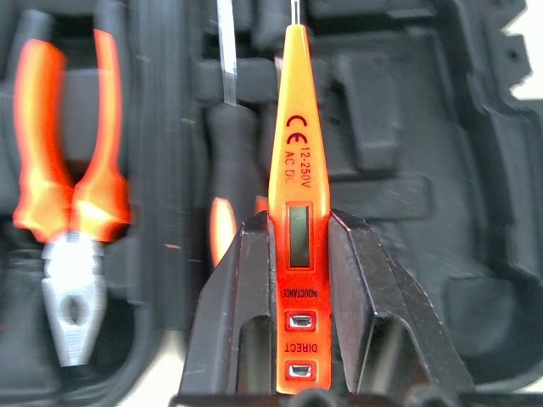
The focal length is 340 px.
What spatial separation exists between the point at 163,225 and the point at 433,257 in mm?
107

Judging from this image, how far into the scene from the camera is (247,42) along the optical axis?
0.145 m

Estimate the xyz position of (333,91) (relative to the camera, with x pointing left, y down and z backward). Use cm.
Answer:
(-2.6, -4.8, -14.3)

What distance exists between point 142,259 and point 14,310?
0.055 metres

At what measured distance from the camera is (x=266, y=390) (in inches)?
2.44

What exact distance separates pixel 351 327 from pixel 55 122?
0.141 m

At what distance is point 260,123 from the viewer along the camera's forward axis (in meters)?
0.138

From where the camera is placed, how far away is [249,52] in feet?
0.474

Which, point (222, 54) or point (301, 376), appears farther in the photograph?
point (222, 54)

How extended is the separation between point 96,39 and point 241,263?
138 mm

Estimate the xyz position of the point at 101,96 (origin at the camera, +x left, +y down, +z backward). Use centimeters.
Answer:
(7.1, -4.5, -14.0)

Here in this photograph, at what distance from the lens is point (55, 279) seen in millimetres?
126

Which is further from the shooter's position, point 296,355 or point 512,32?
point 512,32

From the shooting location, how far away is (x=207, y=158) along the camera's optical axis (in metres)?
0.135

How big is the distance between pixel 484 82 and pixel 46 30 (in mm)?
185

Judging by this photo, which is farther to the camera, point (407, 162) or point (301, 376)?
point (407, 162)

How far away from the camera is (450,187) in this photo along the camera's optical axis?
14.1cm

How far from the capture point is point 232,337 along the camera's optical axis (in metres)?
0.056

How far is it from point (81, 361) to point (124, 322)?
1.9 centimetres

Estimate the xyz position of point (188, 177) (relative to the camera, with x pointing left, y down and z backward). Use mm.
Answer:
(31, -10, -128)

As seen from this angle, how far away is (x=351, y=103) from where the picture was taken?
13.3cm
